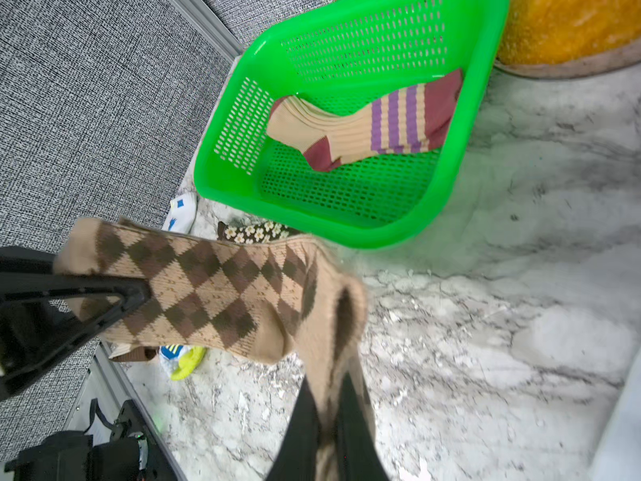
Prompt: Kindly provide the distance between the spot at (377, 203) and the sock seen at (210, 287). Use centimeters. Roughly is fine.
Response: about 22 centimeters

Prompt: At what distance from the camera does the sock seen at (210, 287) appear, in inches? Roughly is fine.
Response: about 7 inches

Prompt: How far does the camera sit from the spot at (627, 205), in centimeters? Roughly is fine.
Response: about 21 centimeters

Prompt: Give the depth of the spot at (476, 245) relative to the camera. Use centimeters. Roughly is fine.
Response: about 26 centimeters

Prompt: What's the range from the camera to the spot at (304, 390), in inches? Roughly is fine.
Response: about 3 inches

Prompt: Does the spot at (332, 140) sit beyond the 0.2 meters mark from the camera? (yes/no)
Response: yes

